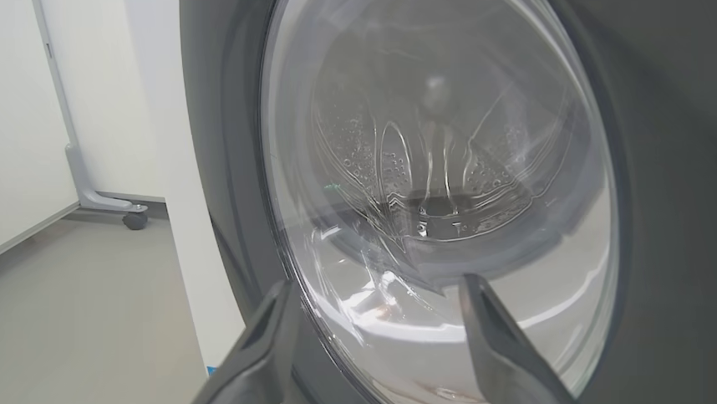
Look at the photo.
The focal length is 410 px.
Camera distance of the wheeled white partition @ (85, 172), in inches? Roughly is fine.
Depth: 44 inches.
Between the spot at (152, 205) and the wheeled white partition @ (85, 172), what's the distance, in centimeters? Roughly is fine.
Best guess: 19 centimeters.
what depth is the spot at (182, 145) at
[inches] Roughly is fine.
Estimated at 16 inches.
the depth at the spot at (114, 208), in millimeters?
I'd say 1136 millimeters.
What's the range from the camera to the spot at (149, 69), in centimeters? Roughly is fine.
That's 38 centimeters.
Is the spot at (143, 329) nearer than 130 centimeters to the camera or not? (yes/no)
yes
